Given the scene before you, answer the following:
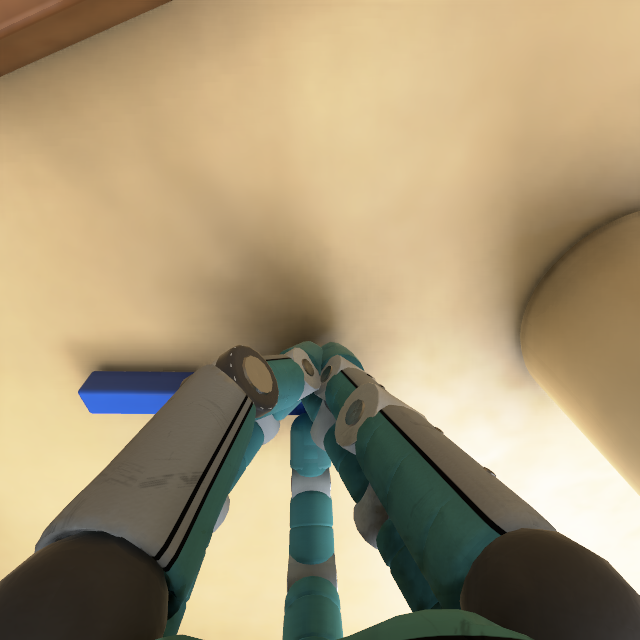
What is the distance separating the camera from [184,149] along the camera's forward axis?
0.380 ft

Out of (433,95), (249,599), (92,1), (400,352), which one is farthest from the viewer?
(249,599)

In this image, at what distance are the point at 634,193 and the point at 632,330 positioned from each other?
0.201 ft

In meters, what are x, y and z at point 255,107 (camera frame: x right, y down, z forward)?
(-0.021, -0.070, 0.110)

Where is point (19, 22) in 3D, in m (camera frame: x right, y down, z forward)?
(-0.076, -0.075, 0.085)

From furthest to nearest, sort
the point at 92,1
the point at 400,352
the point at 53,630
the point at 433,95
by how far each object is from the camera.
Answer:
the point at 400,352 > the point at 433,95 > the point at 92,1 > the point at 53,630

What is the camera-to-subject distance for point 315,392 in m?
0.12

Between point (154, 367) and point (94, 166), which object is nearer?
point (94, 166)

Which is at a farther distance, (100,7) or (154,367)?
(154,367)

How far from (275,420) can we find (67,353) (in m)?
0.10

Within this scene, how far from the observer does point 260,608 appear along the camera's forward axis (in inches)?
10.81

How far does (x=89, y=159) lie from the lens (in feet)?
0.38

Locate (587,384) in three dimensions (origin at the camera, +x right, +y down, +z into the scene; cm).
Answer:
(8.8, 2.1, 11.1)

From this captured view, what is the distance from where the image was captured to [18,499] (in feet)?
0.67

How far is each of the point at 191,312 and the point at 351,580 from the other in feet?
0.79

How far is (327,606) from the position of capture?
109 millimetres

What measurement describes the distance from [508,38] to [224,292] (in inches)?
5.06

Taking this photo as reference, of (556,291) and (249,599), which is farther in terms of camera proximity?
(249,599)

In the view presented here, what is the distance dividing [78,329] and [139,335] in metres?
0.03

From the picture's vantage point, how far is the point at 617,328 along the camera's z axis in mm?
102

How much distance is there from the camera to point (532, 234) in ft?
0.43

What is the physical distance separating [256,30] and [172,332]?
0.12m

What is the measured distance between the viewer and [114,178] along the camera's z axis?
120mm
